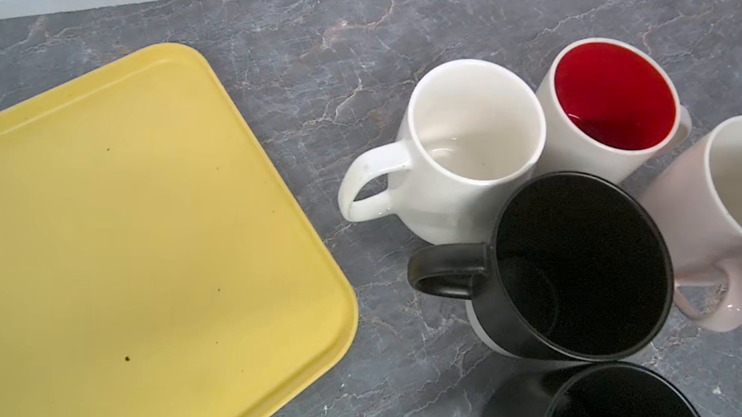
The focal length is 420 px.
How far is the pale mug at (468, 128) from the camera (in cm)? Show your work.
Physical size ≈ 11.0 cm
Edges: (404, 223), (508, 71)
Size in the image = √((508 − 404)² + (223 − 71)²) = 184 px
Depth = focal length × physical size / size in the image = 420 × 11.0 / 184 = 25.1 cm
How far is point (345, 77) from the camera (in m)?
0.345
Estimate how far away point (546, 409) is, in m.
0.179
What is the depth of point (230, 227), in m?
0.287
